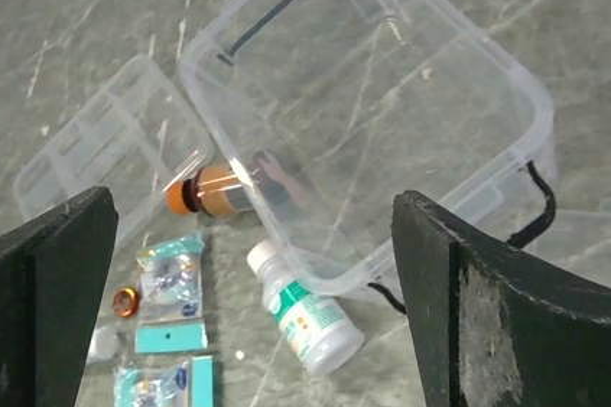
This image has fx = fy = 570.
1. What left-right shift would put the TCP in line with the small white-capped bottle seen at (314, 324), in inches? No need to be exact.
1 to the right
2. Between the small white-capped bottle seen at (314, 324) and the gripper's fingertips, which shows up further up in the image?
the gripper's fingertips
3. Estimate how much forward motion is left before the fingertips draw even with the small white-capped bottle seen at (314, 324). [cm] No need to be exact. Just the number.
6
